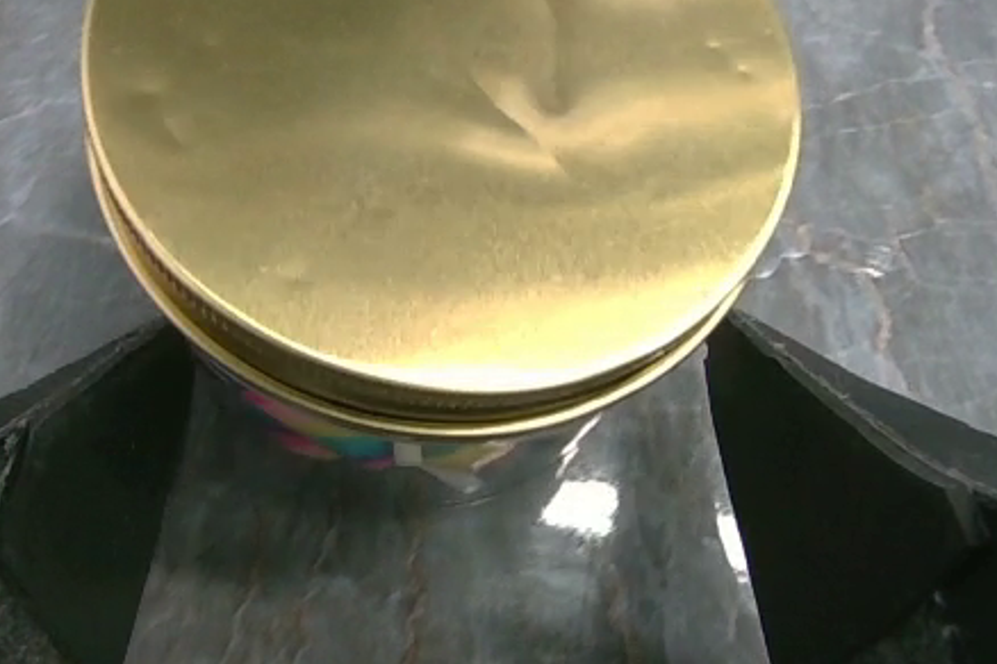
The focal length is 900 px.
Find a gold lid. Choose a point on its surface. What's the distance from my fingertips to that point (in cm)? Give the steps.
Where the fingertips would meet: at (449, 333), depth ≈ 14.9 cm
Gold lid: at (438, 80), depth ≈ 9.8 cm
Forward = object depth - fingertip depth = 9.8 - 14.9 = -5.1 cm
Right of the fingertips ≈ -0.1 cm
Down from the fingertips ≈ -3.4 cm
Total distance = √(forward² + right² + down²) = √((-5.1)² + (-0.1)² + (-3.4)²) = 6.1 cm
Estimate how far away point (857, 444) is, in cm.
9.3
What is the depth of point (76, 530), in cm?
10.4
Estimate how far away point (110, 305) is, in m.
0.157
